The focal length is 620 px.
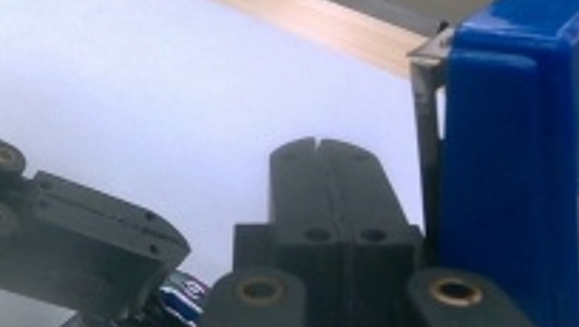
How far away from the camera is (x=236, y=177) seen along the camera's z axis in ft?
0.790

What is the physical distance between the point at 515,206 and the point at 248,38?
0.272 m

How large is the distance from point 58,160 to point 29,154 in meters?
0.011

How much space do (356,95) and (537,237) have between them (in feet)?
0.764

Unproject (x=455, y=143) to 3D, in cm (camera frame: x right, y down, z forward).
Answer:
(1.9, -0.2, 7.1)

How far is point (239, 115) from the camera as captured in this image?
27.4 centimetres

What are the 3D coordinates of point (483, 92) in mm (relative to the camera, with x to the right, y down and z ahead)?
(22, -8, 71)

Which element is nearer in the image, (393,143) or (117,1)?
(393,143)

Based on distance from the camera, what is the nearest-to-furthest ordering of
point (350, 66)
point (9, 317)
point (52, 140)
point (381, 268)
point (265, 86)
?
1. point (381, 268)
2. point (9, 317)
3. point (52, 140)
4. point (265, 86)
5. point (350, 66)

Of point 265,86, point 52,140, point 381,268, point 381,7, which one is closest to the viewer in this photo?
point 381,268

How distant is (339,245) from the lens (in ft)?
0.224

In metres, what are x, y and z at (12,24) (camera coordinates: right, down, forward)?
(-0.142, -0.071, 0.308)

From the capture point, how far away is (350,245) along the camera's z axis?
6.8cm

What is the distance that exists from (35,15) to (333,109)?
16.6 cm

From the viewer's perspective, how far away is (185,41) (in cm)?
31.8

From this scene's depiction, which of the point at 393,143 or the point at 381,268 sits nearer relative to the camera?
the point at 381,268

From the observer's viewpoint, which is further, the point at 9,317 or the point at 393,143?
the point at 393,143

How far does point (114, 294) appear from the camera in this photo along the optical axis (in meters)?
0.143

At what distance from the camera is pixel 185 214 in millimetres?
221

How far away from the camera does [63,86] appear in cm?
27.2

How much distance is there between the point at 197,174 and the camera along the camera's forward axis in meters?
0.238

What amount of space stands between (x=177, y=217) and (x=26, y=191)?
0.290ft

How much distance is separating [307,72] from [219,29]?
0.058 metres
